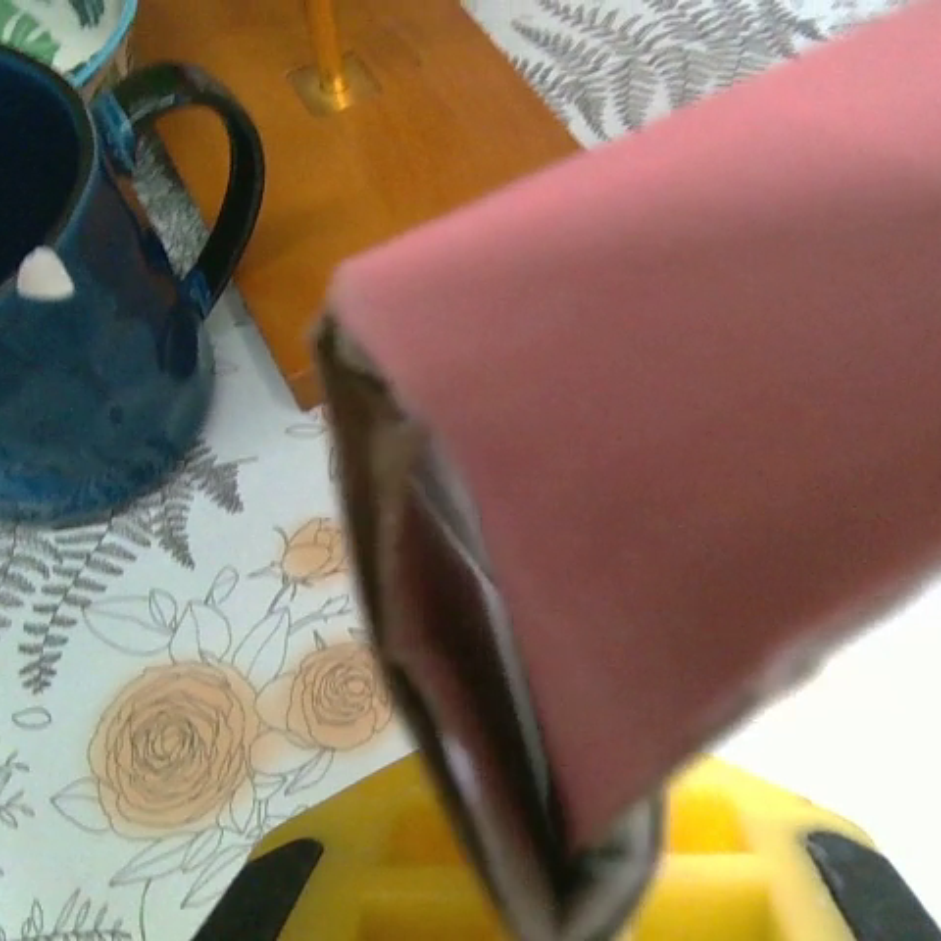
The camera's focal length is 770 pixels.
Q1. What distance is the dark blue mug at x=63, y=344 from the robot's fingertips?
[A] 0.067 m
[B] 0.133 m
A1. [B] 0.133 m

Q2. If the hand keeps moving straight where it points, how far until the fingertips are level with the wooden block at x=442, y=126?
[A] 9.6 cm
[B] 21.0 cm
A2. [B] 21.0 cm

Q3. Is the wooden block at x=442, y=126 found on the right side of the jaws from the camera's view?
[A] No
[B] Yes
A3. [A] No

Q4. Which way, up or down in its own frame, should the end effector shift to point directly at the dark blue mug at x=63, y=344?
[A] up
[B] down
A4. [A] up

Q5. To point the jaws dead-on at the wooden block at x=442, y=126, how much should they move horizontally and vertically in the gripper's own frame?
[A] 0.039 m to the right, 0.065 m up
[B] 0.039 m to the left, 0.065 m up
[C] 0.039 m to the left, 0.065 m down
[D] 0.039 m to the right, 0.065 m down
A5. [B] 0.039 m to the left, 0.065 m up

